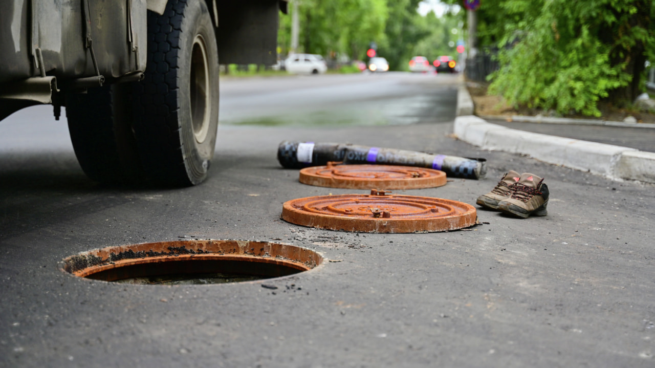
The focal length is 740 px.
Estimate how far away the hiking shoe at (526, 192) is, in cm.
442.6
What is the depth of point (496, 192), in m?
4.60
